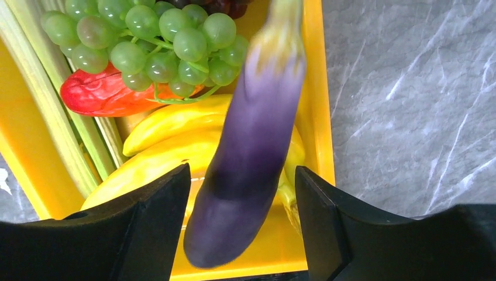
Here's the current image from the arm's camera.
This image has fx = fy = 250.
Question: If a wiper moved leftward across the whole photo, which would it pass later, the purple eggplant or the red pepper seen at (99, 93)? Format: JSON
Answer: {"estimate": "the red pepper"}

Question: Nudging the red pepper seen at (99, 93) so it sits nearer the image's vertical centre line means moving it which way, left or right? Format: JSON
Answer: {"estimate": "right"}

